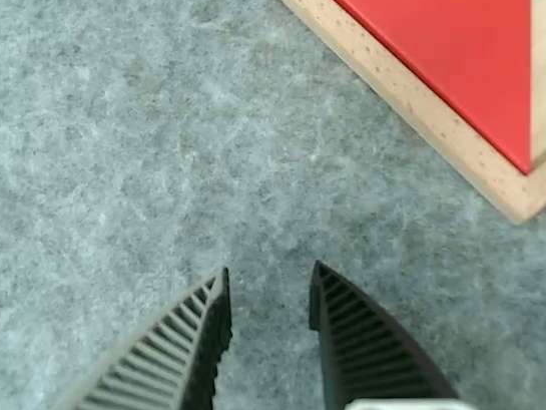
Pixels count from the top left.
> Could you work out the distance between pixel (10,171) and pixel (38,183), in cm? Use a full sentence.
Taking depth into account, pixel (10,171) and pixel (38,183) are 1.4 centimetres apart.
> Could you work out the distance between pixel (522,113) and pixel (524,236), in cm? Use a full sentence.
Taking depth into account, pixel (522,113) and pixel (524,236) are 3.9 centimetres apart.
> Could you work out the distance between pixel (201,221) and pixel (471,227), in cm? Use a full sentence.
Taking depth into account, pixel (201,221) and pixel (471,227) are 9.4 centimetres apart.
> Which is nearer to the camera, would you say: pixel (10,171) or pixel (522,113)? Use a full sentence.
The nearer to the camera, of pixel (10,171) and pixel (522,113), is pixel (522,113).
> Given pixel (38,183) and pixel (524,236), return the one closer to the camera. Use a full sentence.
Measured from the camera, the closer of pixel (38,183) and pixel (524,236) is pixel (524,236).
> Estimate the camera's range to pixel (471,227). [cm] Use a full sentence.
From the viewpoint of this photo, pixel (471,227) is 15.2 centimetres away.
